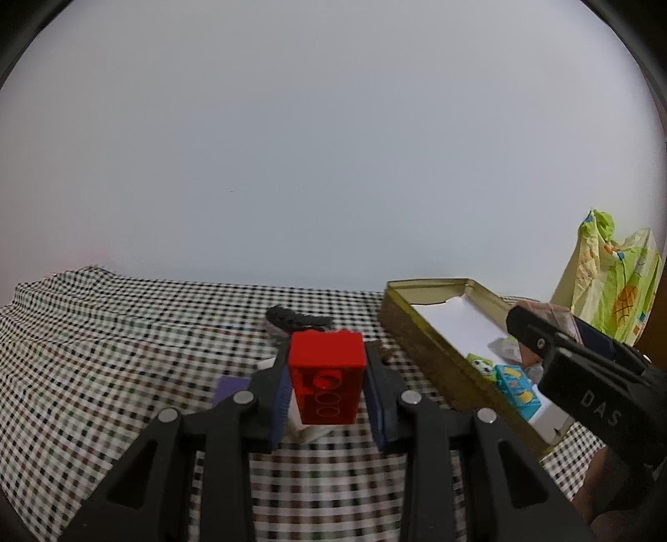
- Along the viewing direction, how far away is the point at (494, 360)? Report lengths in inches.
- It's 10.5 inches away.
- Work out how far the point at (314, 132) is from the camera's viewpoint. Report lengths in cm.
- 30.4 centimeters, roughly.
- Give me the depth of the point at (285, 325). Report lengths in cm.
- 24.3 centimeters or so.
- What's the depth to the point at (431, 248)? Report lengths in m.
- Its depth is about 0.400 meters.
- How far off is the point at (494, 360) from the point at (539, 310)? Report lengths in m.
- roughly 0.194 meters
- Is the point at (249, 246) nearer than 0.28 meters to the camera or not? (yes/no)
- No.
